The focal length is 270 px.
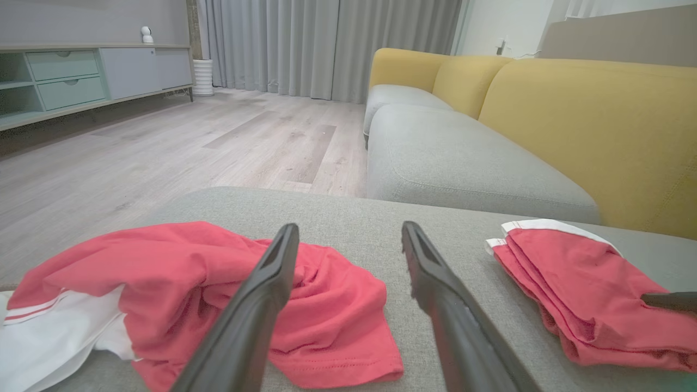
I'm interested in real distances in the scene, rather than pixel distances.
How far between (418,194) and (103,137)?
6.457 feet

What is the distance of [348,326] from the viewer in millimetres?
208

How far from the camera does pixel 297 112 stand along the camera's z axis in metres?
2.691

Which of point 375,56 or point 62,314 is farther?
point 375,56

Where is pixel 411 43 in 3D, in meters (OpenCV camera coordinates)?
(0.780, -2.049, 3.257)

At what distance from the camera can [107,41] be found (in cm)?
196.8

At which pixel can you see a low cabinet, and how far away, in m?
(82,71), 1.490 m

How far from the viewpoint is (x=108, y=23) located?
1.944 meters

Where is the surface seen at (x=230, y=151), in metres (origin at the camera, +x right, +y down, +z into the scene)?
(-0.706, -0.340, 1.578)

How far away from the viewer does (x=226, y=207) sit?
39.2cm

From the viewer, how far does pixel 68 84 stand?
142.5 centimetres

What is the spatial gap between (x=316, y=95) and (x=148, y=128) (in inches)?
89.44

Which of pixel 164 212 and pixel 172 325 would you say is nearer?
pixel 172 325

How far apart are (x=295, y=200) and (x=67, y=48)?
1966mm

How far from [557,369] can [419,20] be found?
3.844 m

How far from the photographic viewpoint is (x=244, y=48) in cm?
338.7

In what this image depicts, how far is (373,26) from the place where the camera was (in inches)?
125.80

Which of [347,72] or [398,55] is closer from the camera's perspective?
[398,55]
